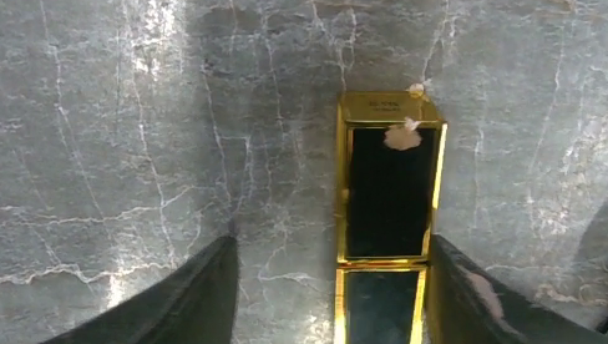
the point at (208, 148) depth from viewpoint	142 millimetres
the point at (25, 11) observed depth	127 millimetres
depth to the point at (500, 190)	149 millimetres
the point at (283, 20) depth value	128 millimetres
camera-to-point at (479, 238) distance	156 millimetres
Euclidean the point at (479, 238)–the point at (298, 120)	65 millimetres
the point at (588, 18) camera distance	128 millimetres
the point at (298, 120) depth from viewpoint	139 millimetres
